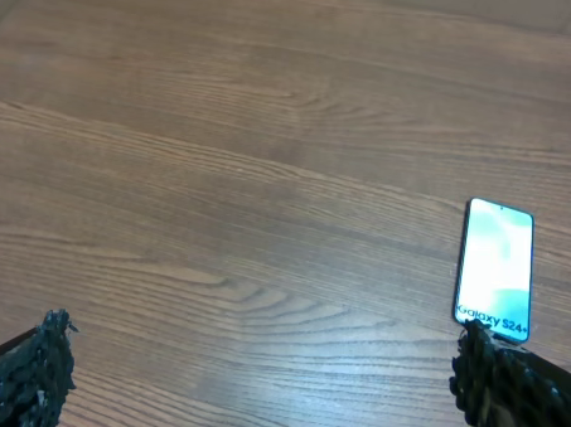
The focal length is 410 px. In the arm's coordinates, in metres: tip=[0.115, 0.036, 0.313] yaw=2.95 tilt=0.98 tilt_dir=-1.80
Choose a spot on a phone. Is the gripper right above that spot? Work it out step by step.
Phone: at (493, 286)
Going straight down, the gripper lands at: (244, 412)
Error right in the picture ≈ 0.264 m
Error up in the picture ≈ 0.124 m
Picture right, in the arm's axes = (cos(yaw), sin(yaw)) = (cos(2.95), sin(2.95)) = (-0.982, 0.190)
Picture up, in the arm's axes = (-sin(yaw), cos(yaw)) = (-0.190, -0.982)
Move = error right · picture right + error up · picture up = 0.264 · (-0.982, 0.190) + 0.124 · (-0.190, -0.982) = (-0.283, -0.072) m
Target = tip + move = (0.115, 0.036) + (-0.283, -0.072) = (-0.168, -0.036) m
Length of the move = √((-0.283)² + (-0.072)²) = 0.292 m
Lined up (within 0.02 m)? 0.292 ≥ 0.02, so no
